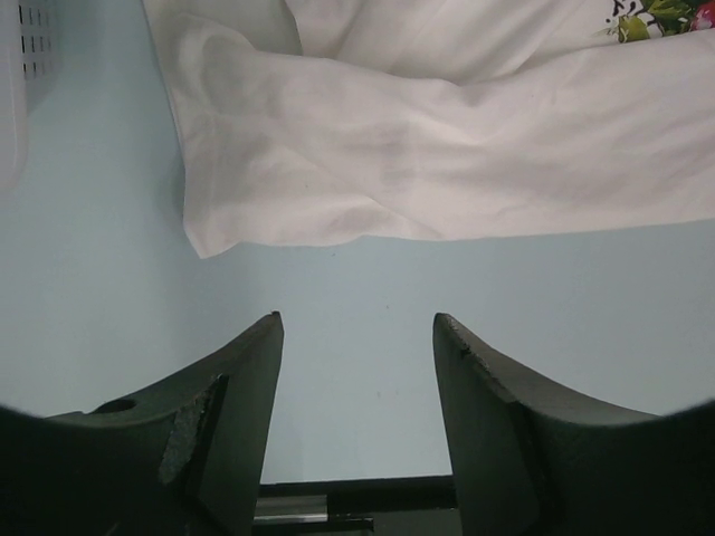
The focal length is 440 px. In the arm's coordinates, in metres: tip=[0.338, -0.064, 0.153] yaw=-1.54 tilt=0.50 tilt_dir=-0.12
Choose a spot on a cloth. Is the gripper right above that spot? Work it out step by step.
Cloth: at (445, 120)
Where the gripper would land: (342, 225)
Offset right in the image: about 0.054 m
Offset up in the image: about 0.059 m
Image right, in the arm's axes = (cos(yaw), sin(yaw)) = (cos(-1.54), sin(-1.54)) = (0.031, -1.000)
Image up, in the arm's axes = (-sin(yaw), cos(yaw)) = (1.000, 0.031)
Move = offset right * image right + offset up * image up = 0.054 * (0.031, -1.000) + 0.059 * (1.000, 0.031) = (0.061, -0.052) m
Goal = tip + move = (0.338, -0.064) + (0.061, -0.052) = (0.399, -0.116) m
Length of the move = sqrt(0.061^2 + (-0.052)^2) = 0.080 m
Lined up (within 0.02 m)? 0.080 >= 0.02, so no
